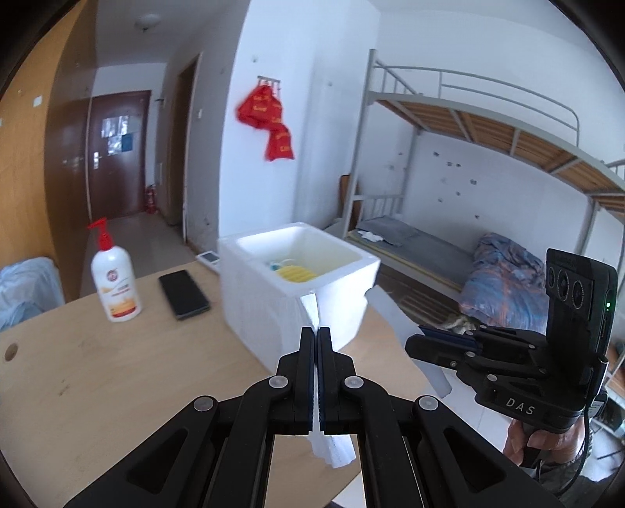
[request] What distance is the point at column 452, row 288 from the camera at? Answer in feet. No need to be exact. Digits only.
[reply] 4
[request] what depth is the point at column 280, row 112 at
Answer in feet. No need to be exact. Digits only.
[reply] 5
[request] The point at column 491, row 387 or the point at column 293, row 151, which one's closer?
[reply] point at column 491, row 387
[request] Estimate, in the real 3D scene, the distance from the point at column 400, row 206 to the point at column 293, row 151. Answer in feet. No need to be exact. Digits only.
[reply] 4
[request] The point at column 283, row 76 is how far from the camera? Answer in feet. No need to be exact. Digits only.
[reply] 5
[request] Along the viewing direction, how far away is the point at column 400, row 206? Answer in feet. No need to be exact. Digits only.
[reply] 7
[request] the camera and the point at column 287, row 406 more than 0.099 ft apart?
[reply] yep
